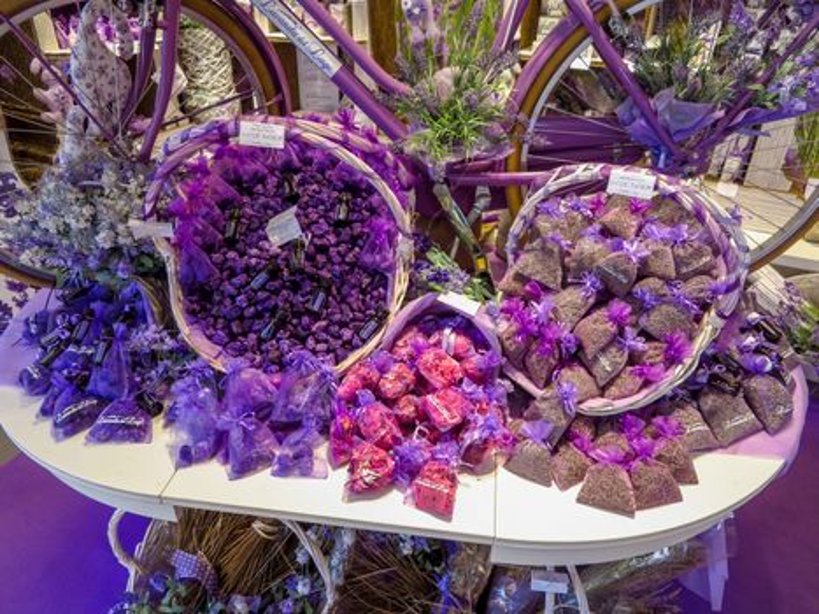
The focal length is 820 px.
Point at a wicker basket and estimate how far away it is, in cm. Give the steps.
Location: (297, 134)
Endpoints: (153, 183), (409, 264)
Span in the image = √((409 - 153)² + (264 - 183)²) = 269 px
Physical span ≈ 42.0 cm
Distance = focal length · physical span / span in the image = 820 · 42.0 / 269 = 128.0 cm
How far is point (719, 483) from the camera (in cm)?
121.5
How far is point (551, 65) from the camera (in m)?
1.564
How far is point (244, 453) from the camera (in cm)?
123.1
